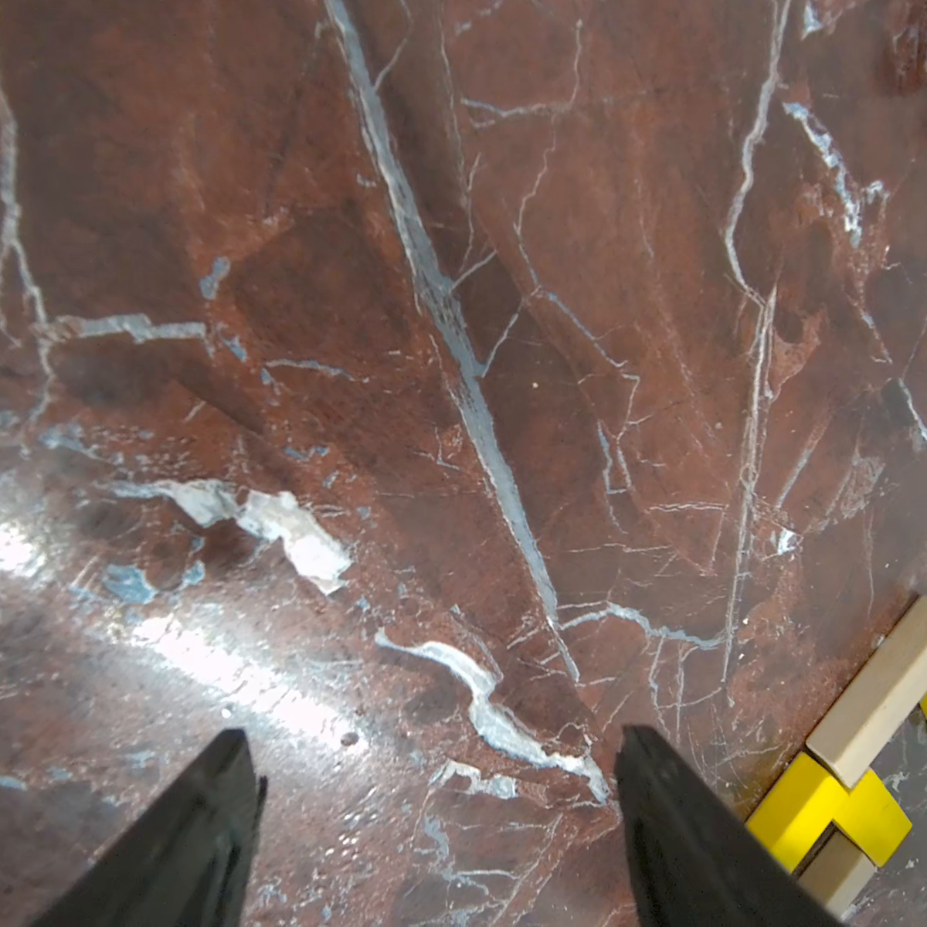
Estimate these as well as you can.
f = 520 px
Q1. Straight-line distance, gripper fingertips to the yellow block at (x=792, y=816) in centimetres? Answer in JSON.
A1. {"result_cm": 24.0}

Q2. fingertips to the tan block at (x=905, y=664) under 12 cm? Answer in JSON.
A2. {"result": false}

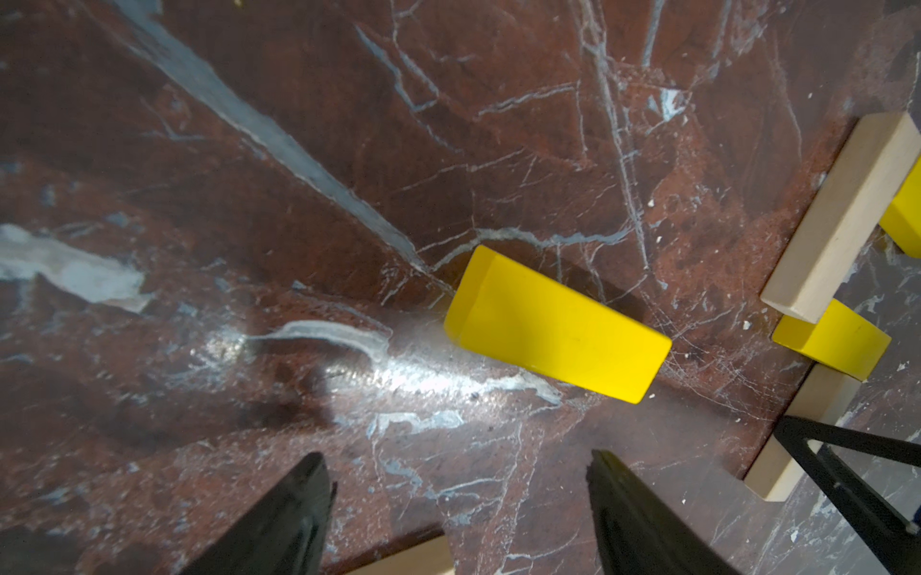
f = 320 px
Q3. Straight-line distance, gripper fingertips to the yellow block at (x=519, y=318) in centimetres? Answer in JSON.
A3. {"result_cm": 4.6}

